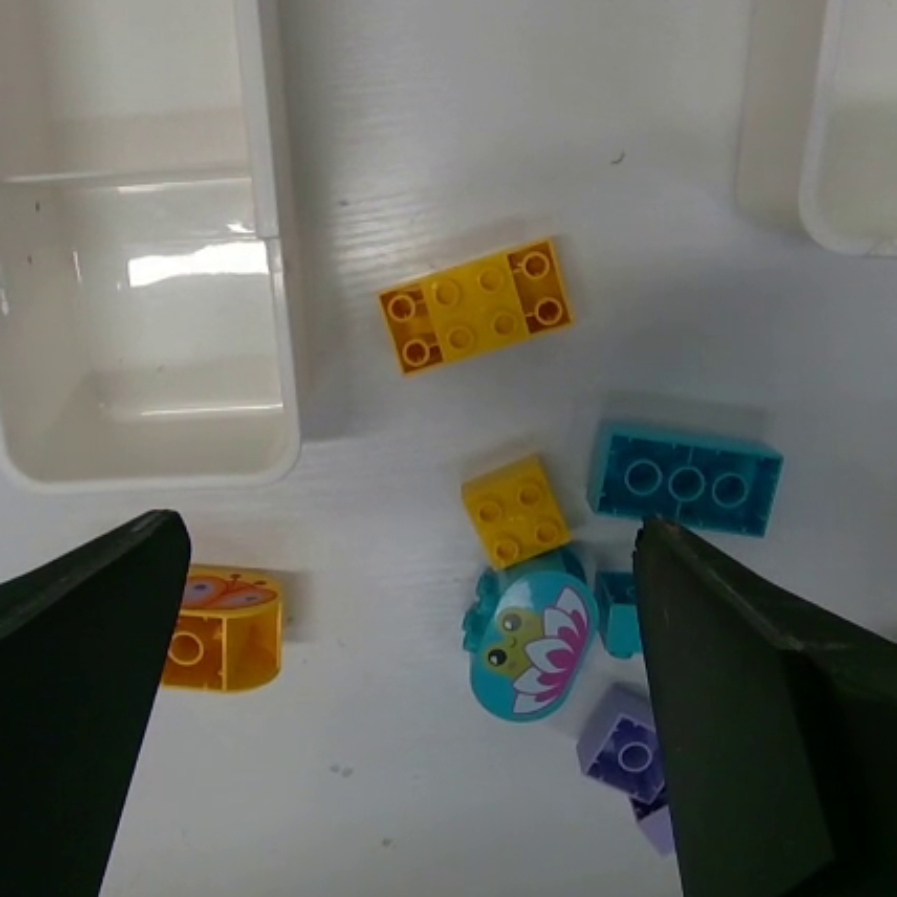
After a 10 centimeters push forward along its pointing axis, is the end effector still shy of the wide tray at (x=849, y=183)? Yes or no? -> yes
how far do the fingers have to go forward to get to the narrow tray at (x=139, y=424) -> approximately 11.8 centimeters
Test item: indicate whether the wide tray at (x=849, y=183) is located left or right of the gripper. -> right
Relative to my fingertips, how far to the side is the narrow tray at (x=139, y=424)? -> 10.4 centimeters left
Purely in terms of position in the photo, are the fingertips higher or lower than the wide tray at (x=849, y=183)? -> lower
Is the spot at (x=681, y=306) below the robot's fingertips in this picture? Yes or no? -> no
